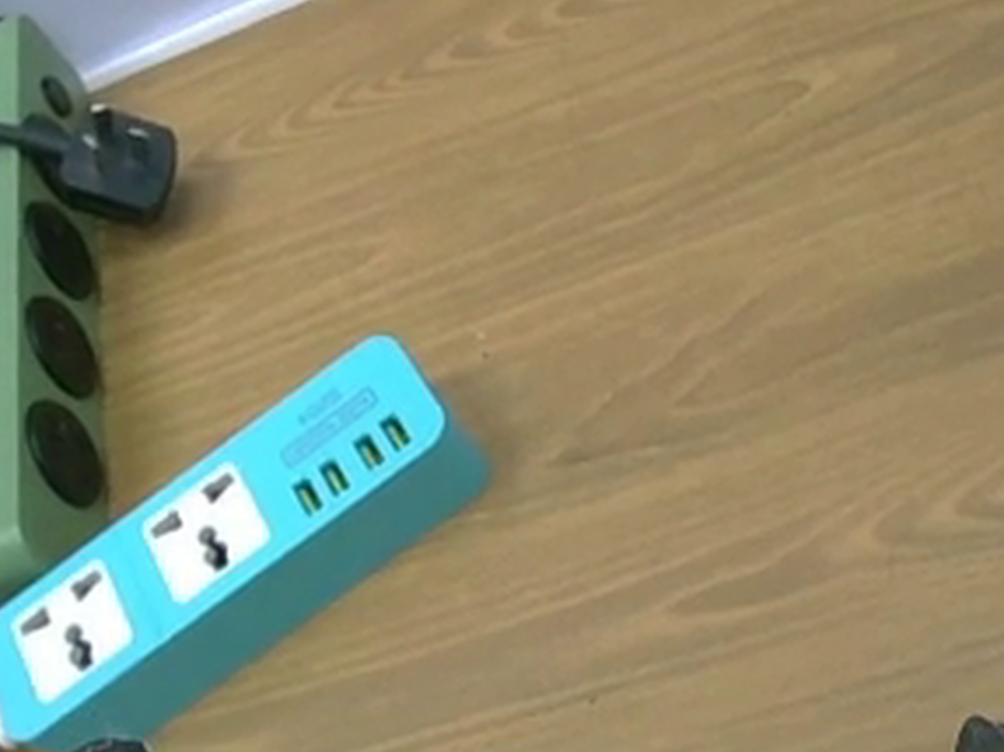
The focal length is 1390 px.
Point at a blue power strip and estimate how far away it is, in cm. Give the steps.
Pixel: (355, 466)
Edge pixels: (4, 724), (441, 403)
Span in pixels = sqrt((441 - 4)^2 + (724 - 403)^2) = 542 px
True span: about 15.6 cm
Distance from the camera = focal length * true span / span in pixels = 1390 * 15.6 / 542 = 40.0 cm
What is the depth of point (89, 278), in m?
0.499
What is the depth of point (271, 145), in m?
0.512
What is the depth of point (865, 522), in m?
0.369
